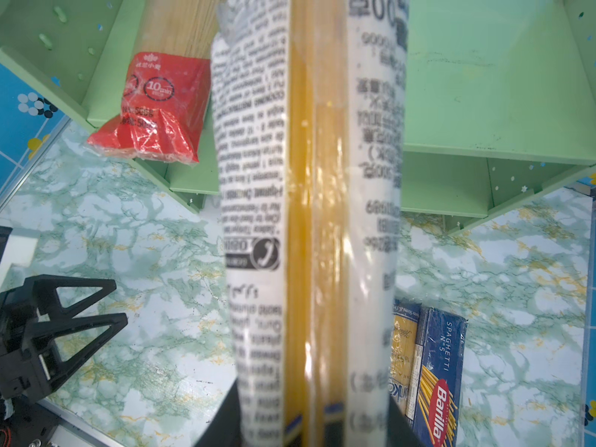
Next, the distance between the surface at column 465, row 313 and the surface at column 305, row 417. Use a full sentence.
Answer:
The actual distance between the surface at column 465, row 313 and the surface at column 305, row 417 is close to 0.512 m.
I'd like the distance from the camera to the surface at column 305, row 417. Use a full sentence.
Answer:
From where the picture was taken, the surface at column 305, row 417 is about 0.054 m away.
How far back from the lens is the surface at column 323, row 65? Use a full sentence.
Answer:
Measured from the camera, the surface at column 323, row 65 is 0.059 m away.
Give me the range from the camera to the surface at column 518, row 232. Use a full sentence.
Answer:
The range from the camera to the surface at column 518, row 232 is 0.498 m.
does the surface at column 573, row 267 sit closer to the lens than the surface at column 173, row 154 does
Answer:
No.
